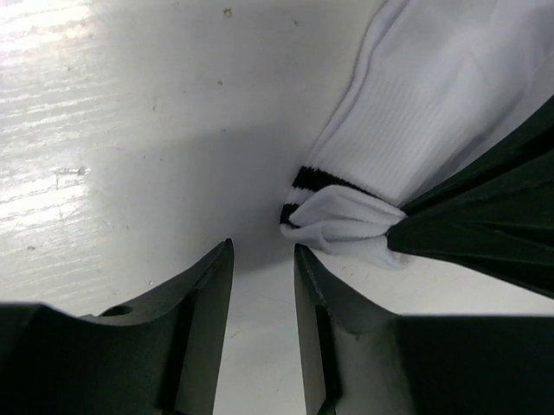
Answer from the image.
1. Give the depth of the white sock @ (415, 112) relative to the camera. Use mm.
Maybe 154 millimetres.
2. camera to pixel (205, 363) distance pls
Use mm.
Roughly 98 millimetres from the viewpoint.
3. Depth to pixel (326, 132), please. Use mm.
Roughly 145 millimetres.
